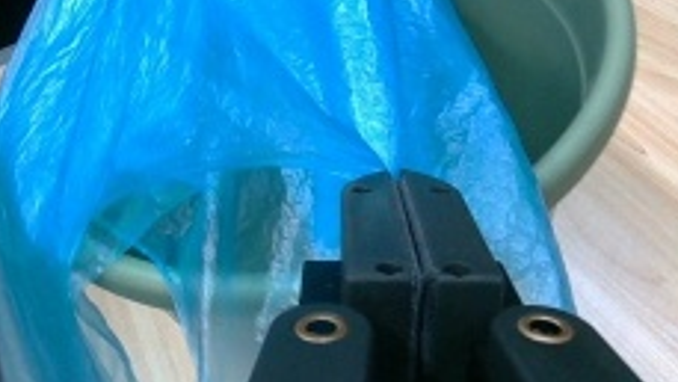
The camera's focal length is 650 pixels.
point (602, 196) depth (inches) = 15
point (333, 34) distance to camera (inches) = 6
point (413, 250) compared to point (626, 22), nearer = point (413, 250)
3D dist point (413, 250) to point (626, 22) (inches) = 6
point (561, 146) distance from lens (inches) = 7
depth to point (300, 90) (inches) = 6
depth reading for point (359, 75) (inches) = 6
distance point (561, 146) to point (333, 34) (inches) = 3
